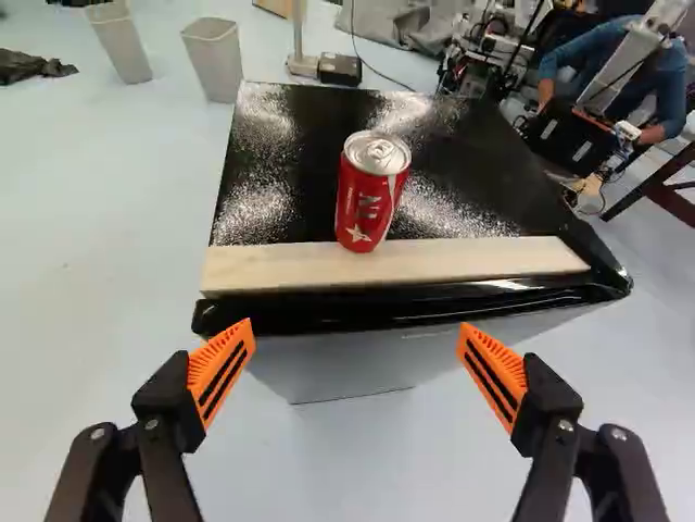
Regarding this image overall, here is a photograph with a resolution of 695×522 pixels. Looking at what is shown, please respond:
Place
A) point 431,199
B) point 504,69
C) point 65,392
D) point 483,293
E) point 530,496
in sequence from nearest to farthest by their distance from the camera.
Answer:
point 530,496, point 483,293, point 431,199, point 65,392, point 504,69

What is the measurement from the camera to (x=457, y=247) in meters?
0.31

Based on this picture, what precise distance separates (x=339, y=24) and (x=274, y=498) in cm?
383.2

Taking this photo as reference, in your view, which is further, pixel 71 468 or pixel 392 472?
pixel 392 472

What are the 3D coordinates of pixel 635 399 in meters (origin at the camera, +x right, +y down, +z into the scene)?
(1.187, 0.543, 1.066)

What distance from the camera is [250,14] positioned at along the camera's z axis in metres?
2.65

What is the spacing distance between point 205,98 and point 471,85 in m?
1.91

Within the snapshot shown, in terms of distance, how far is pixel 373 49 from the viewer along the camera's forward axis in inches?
99.08

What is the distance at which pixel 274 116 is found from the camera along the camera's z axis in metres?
0.40

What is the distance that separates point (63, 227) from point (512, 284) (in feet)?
5.47

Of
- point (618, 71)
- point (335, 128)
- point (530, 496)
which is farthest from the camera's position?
point (618, 71)

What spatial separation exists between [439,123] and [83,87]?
8.166 feet

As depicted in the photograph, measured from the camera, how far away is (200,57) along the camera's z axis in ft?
4.96

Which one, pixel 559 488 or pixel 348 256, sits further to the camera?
pixel 348 256

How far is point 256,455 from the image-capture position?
0.79 meters

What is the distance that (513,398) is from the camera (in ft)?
0.39

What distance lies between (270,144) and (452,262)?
0.972 feet

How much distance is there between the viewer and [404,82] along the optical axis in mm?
2252

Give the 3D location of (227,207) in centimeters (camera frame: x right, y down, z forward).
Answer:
(-15.0, -7.5, 30.0)

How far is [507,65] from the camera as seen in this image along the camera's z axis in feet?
5.63

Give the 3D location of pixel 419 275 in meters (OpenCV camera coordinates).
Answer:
(0.067, 0.004, 0.279)

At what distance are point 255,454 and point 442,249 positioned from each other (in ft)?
2.83

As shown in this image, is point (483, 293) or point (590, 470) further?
point (483, 293)
